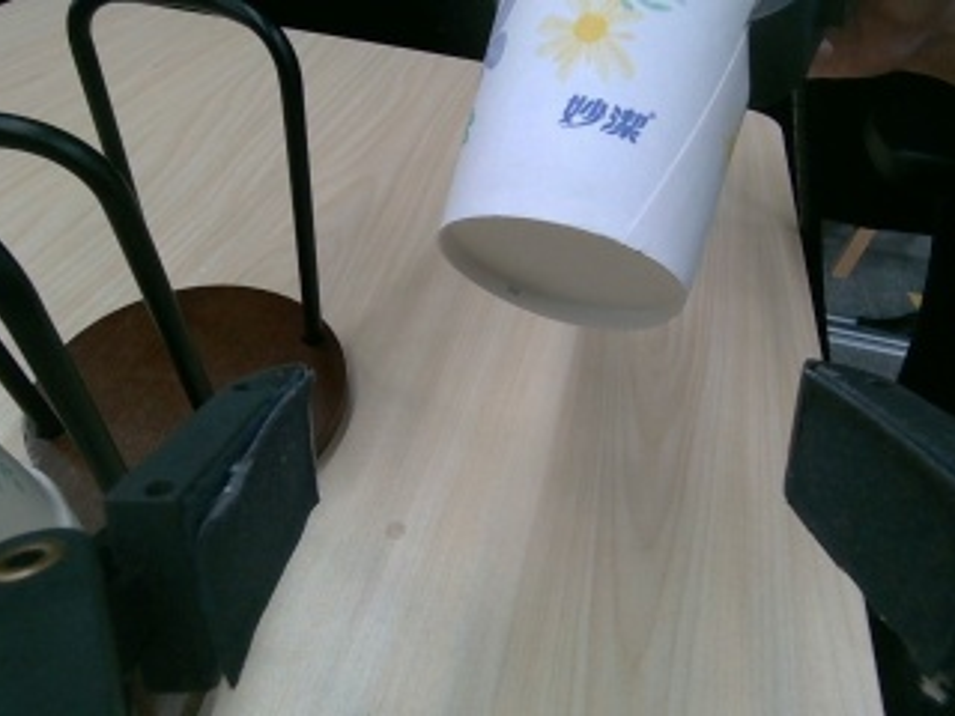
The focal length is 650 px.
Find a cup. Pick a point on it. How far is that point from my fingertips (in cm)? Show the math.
Where the fingertips would meet: pixel (548, 395), depth: about 11.2 cm
Cup: pixel (613, 82), depth: about 11.2 cm
Forward = object depth - fingertip depth = 11.2 - 11.2 = 0.0 cm
Right of the fingertips: about 1.1 cm
Down from the fingertips: about -5.5 cm
Total distance = sqrt(forward^2 + right^2 + down^2) = sqrt(0.0^2 + 1.1^2 + (-5.5)^2) = 5.6 cm
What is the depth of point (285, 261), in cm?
30.1
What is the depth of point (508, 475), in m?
0.226
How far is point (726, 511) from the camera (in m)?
0.223
